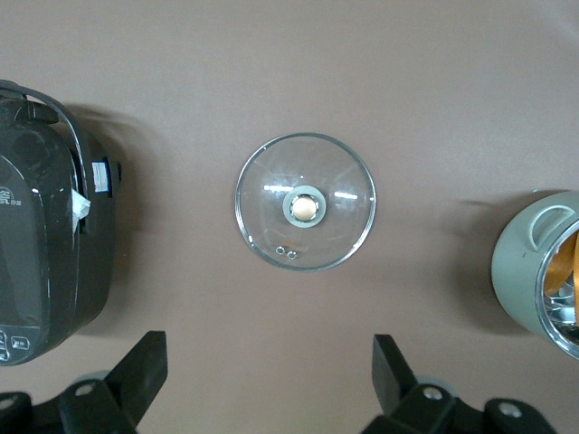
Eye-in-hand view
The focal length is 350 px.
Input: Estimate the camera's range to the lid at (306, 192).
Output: About 56.8 cm.
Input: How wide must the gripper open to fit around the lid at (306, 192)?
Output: About 24.0 cm.
